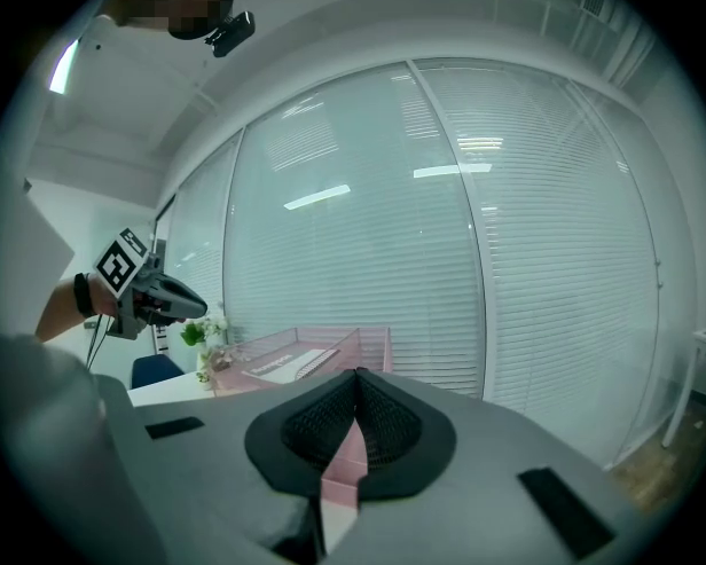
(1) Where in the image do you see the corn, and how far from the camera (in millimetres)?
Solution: I don't see the corn anywhere in the frame.
(2) Camera distance of point (313, 190)?
Solution: 612 millimeters
(3) Find the distance between point (452, 151) and the camera.
Solution: 447 millimeters
